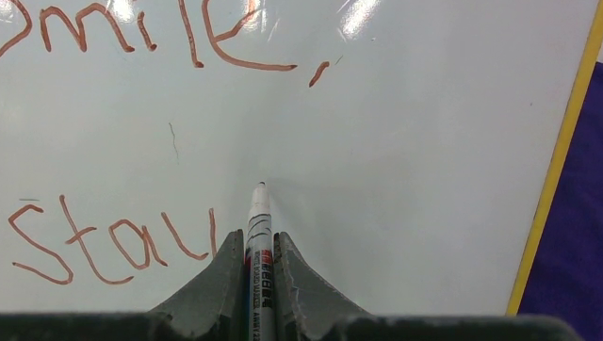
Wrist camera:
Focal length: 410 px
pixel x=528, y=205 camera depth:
23.8 cm
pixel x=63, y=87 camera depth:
20.5 cm
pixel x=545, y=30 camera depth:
20.3 cm
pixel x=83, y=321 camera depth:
3.2 cm
